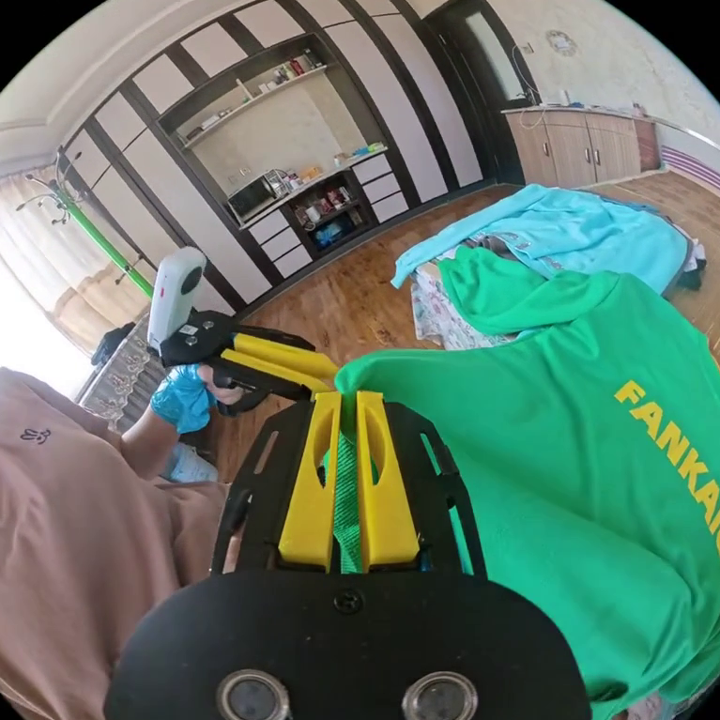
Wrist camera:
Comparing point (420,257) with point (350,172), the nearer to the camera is point (420,257).
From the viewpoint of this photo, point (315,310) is 7.5 ft away.
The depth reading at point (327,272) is 9.3 ft.
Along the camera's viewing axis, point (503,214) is 2.2 ft out.
